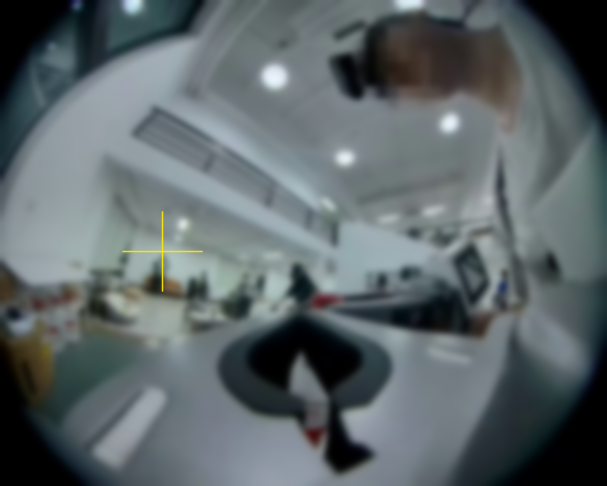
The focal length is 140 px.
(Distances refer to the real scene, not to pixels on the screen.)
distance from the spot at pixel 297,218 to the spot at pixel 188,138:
332 centimeters
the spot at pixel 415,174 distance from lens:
460 centimeters
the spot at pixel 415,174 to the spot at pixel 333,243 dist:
456 centimeters
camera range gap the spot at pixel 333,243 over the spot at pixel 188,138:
342 centimeters
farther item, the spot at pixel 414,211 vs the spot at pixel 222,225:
the spot at pixel 414,211
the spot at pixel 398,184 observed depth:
534 centimeters
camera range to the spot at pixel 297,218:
415 centimeters
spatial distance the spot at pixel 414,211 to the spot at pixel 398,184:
242 centimeters
